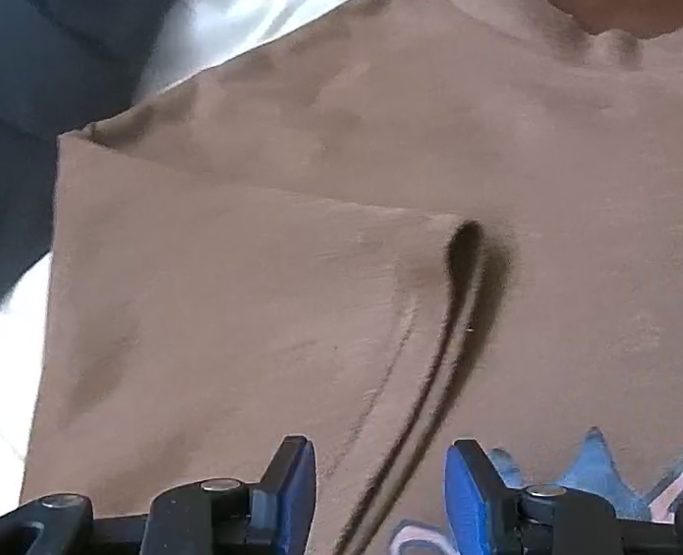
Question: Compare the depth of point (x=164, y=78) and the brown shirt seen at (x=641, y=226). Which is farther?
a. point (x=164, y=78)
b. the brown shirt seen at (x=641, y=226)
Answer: a.

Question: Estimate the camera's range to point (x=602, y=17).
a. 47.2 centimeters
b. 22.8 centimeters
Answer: b.

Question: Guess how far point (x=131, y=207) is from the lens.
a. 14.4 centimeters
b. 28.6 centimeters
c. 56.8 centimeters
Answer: b.

